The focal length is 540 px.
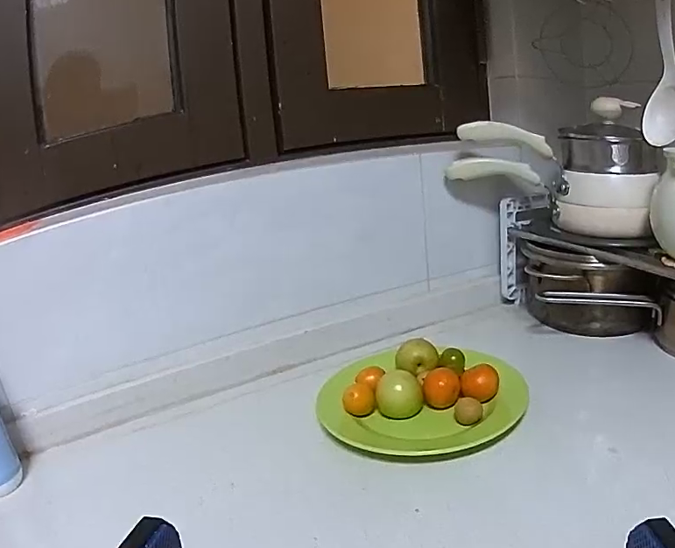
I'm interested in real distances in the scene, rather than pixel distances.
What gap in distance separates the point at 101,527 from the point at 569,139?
71.1 centimetres

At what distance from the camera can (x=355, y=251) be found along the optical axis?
71.2cm

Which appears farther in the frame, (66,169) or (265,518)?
(66,169)

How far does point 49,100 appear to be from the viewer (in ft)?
1.904

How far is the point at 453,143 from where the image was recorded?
790mm

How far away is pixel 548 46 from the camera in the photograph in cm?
72.4

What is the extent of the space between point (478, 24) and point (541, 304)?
460 mm

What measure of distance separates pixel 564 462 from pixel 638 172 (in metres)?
0.410

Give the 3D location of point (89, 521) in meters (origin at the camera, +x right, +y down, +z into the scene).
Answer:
(-0.240, 0.217, 0.427)

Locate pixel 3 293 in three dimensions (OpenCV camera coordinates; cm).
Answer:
(-38.0, 0.5, 52.8)

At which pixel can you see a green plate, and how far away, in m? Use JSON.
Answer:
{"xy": [423, 445], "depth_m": 0.465}

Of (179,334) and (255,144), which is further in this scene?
(255,144)

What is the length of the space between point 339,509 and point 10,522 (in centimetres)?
34.3

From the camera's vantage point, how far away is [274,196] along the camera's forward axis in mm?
648

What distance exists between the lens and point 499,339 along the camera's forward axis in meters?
0.691

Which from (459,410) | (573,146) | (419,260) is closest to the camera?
(459,410)

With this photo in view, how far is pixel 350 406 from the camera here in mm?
526

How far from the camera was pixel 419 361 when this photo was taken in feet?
1.889
